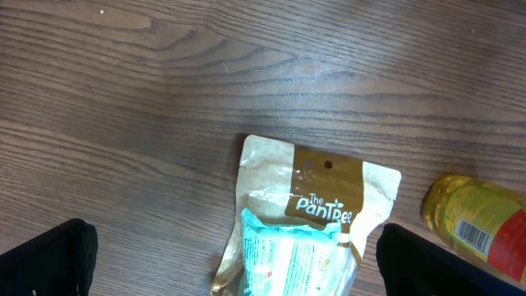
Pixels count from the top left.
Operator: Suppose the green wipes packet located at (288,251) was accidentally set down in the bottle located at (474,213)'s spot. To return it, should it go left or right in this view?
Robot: left
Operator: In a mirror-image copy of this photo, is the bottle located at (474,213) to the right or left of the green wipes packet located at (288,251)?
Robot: left
